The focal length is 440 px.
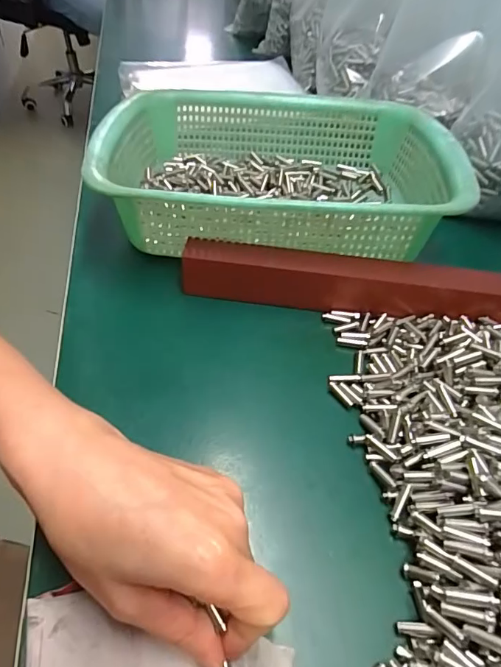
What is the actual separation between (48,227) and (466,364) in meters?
1.947

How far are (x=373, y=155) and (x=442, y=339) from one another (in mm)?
260

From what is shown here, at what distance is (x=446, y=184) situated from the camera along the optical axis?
35.6 cm

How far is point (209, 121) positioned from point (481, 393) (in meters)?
0.378

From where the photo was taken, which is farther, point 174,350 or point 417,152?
point 417,152

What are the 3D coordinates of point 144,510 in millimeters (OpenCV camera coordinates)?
(-41, 68, 170)

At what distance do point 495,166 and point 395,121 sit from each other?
0.362 feet

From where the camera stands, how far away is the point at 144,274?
1.203 ft

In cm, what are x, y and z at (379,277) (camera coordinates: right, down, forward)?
(9.4, -4.1, 32.6)

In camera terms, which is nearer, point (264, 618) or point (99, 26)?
point (264, 618)

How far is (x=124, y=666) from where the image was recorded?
0.186 metres

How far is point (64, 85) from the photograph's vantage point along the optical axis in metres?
2.416

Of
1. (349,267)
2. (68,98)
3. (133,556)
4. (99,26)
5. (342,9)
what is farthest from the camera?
(68,98)

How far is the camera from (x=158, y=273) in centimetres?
36.7

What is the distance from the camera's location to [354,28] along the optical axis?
563 millimetres

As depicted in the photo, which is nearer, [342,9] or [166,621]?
[166,621]

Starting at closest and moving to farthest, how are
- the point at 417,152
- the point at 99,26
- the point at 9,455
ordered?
1. the point at 9,455
2. the point at 417,152
3. the point at 99,26

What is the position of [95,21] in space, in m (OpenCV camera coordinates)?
(-0.697, -1.403, 1.999)

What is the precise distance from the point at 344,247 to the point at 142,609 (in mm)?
272

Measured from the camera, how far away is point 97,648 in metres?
0.190

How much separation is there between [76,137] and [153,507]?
276.2 cm

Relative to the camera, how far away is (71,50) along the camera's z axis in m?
2.239

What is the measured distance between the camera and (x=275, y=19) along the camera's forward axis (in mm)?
735
